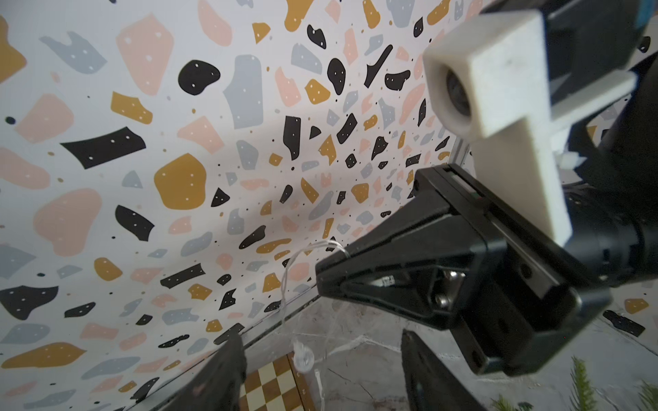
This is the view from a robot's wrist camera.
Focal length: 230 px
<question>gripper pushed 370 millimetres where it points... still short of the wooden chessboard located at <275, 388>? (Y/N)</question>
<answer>N</answer>
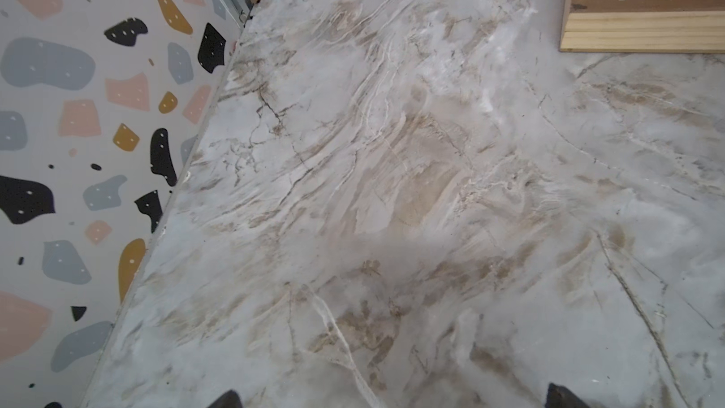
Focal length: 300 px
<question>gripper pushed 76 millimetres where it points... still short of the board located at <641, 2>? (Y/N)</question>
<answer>Y</answer>
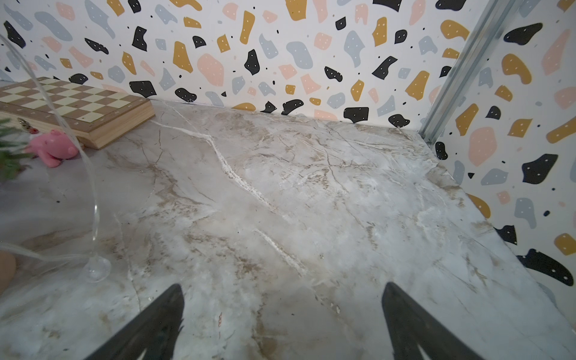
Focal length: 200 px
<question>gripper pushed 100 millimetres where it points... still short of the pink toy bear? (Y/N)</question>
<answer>Y</answer>
